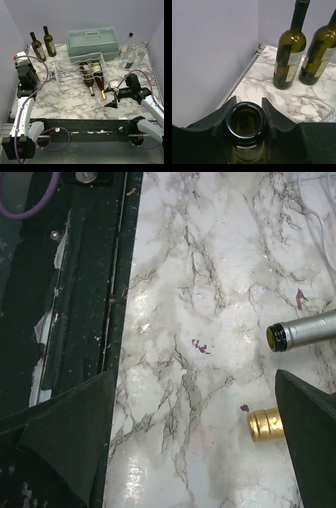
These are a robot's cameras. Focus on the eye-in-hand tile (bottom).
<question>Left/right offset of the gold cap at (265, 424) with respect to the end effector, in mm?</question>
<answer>right 61 millimeters</answer>
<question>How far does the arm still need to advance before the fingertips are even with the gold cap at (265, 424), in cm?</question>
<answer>approx. 2.1 centimeters</answer>
